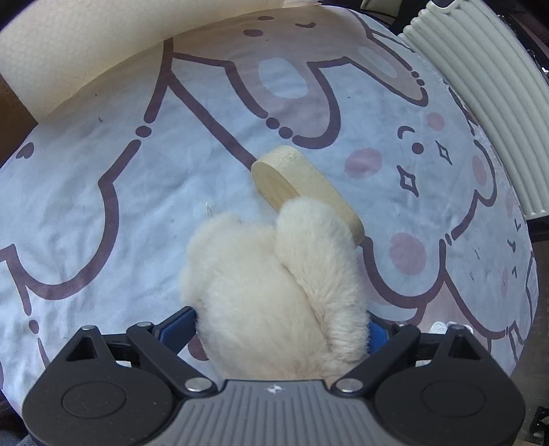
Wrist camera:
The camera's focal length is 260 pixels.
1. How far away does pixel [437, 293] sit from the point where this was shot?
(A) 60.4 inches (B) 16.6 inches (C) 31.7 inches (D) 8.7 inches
(D)
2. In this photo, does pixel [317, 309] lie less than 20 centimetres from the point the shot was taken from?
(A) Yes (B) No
(A)
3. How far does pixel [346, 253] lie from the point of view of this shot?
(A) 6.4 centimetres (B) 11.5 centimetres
(B)
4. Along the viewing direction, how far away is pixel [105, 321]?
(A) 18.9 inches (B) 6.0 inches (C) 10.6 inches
(B)
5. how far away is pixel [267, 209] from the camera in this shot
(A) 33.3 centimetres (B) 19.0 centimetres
(B)
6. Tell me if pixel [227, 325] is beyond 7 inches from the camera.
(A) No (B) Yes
(A)
